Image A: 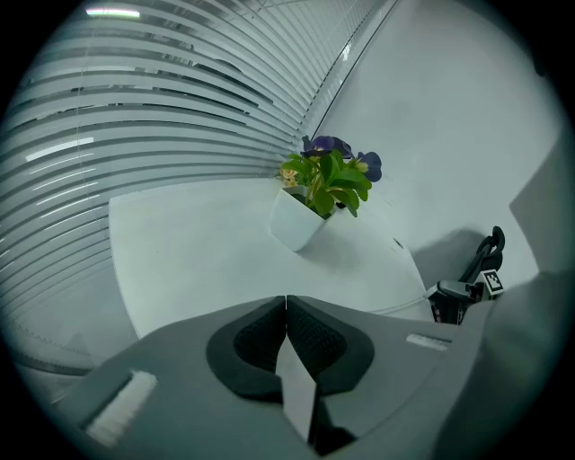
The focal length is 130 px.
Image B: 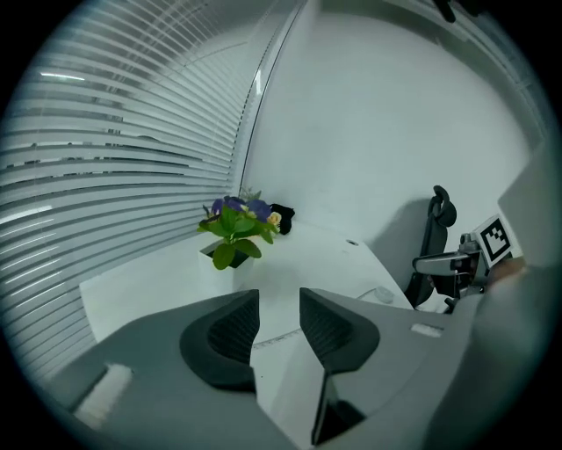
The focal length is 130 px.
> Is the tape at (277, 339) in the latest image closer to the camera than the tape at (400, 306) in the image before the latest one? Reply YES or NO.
YES
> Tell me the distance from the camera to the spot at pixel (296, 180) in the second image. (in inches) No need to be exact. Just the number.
28
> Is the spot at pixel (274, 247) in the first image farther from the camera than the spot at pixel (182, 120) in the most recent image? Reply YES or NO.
NO
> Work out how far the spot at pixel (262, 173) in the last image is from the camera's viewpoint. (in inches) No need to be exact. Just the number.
30
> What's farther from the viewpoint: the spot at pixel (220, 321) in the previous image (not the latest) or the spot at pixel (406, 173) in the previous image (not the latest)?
spot at pixel (406, 173) in the previous image (not the latest)
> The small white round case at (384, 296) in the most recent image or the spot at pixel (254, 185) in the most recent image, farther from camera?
spot at pixel (254, 185) in the most recent image
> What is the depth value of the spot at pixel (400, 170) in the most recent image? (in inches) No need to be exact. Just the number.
21
